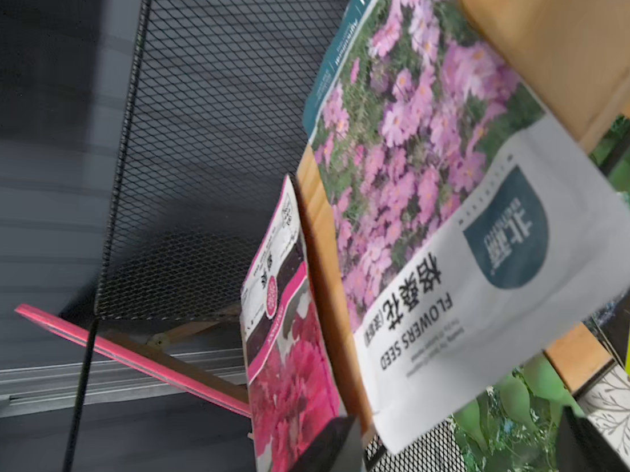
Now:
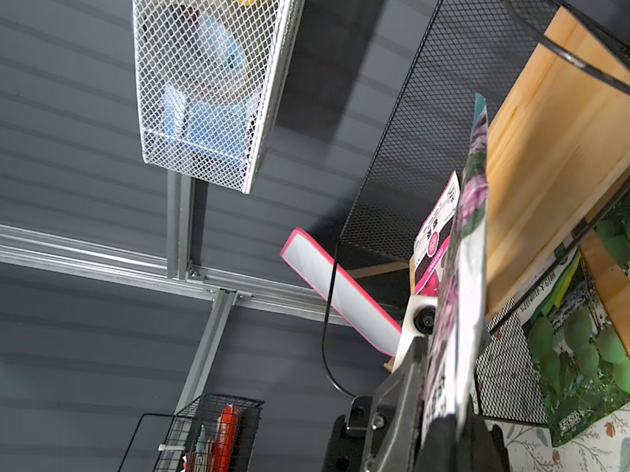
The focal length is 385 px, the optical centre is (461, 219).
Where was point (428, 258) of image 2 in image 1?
[266, 321]
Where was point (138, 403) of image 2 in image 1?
out of view
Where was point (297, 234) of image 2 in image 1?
[29, 313]
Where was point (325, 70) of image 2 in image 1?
[29, 30]
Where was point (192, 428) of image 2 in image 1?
out of view
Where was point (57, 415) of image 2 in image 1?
out of view
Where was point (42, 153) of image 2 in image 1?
out of view
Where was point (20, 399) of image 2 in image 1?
out of view
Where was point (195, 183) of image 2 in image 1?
out of view
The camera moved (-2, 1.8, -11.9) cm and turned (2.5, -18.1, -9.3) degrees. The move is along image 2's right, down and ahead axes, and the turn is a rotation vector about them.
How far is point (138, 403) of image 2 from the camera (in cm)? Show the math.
Match in image 1: out of view, so can't triangulate
Depth ≈ 63.9 cm
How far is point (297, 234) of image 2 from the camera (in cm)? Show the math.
Match in image 1: (29, 313)
Lens distortion: small
Without the rotation = (29, 313) rotated by (-2.5, 18.1, 9.3) degrees = (227, 260)
Disparity in x = 227 - 297 = -70 px
Pixels from centre = 227 - 461 = -234 px
Depth = (focal length × move right - pixels from centre × move ahead) / disparity = (385 × (-2) - (-234) × (-11.9)) / (-70) = (-770 - 2784.6) / (-70) = -3554.6 / (-70) = 50.8 cm
